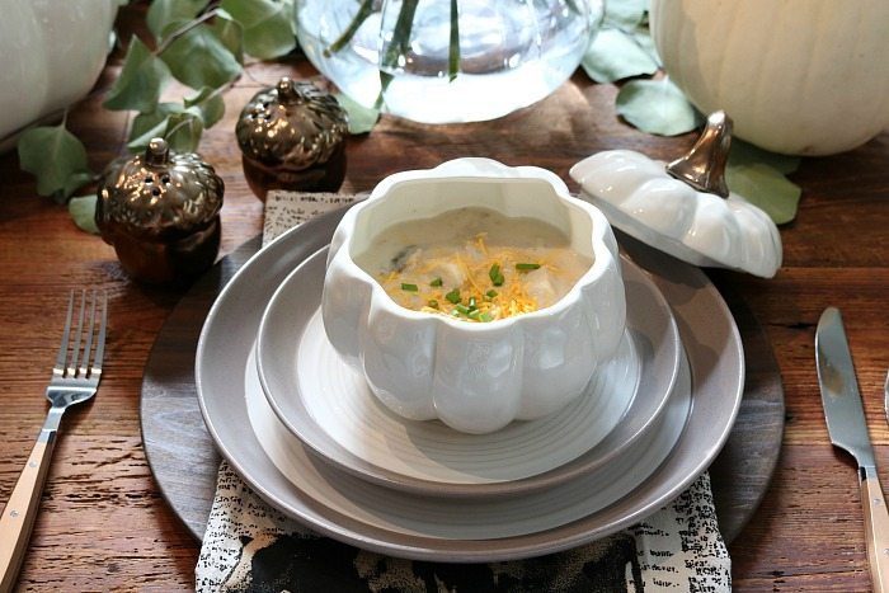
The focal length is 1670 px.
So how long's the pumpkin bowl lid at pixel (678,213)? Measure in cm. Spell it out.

twelve centimetres

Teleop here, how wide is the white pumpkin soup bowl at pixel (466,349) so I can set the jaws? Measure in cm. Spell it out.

fourteen centimetres

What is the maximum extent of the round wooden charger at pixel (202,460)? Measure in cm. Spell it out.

thirty-three centimetres

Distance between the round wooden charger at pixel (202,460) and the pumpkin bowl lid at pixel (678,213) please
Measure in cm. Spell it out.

twenty-nine centimetres

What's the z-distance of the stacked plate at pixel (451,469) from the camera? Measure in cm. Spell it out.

eighty-one centimetres

